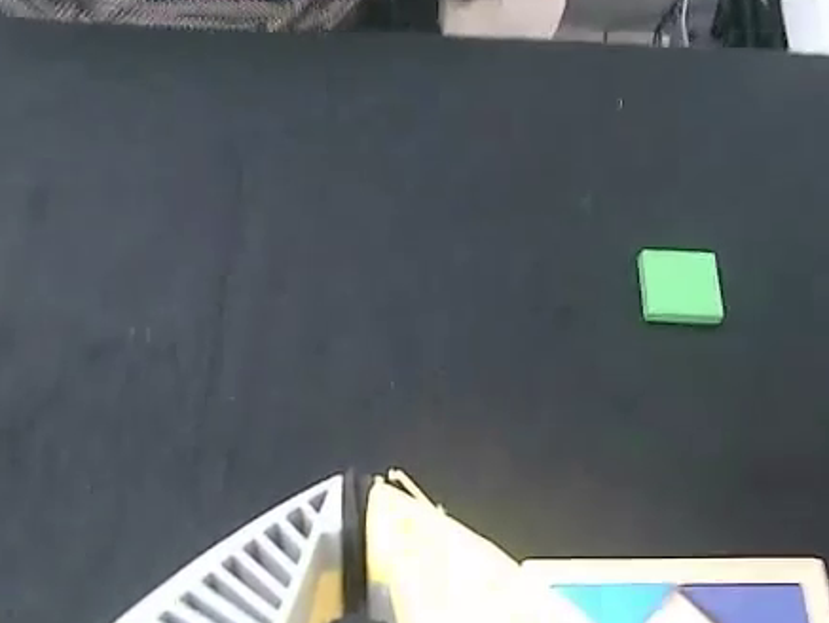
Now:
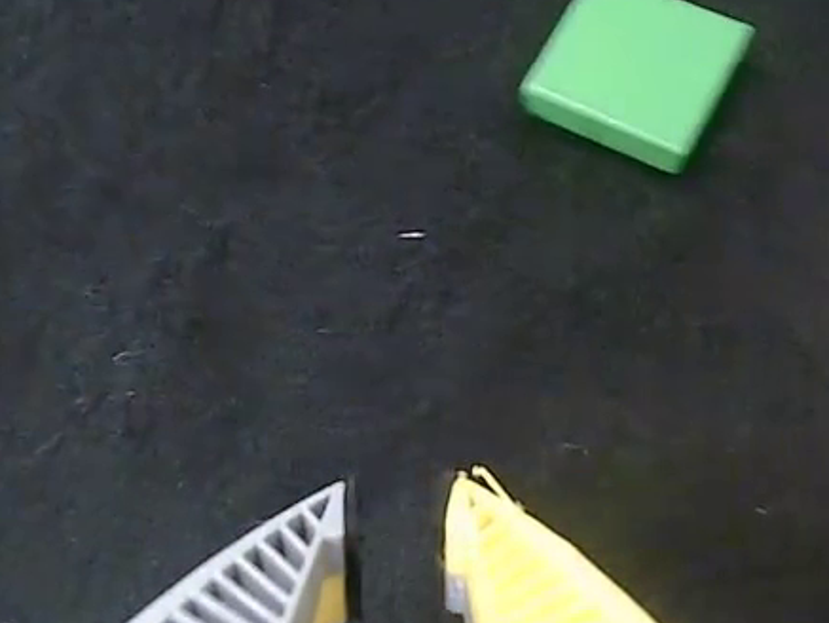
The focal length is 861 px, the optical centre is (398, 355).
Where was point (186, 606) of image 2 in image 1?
on the gripper
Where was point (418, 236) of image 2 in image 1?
hidden
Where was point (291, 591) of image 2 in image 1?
on the gripper
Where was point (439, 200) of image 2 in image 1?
hidden
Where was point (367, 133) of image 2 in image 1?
hidden
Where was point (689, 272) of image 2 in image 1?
out of view
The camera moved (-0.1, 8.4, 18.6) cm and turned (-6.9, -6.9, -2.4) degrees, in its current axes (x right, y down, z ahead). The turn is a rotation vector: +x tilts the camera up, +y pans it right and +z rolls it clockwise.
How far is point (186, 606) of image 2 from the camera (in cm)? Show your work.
In image 1: it moves with the camera, so can't triangulate
Estimated depth ≈ 9.9 cm
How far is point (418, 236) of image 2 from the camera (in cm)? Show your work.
In image 1: hidden, so can't triangulate
Estimated depth ≈ 17.5 cm
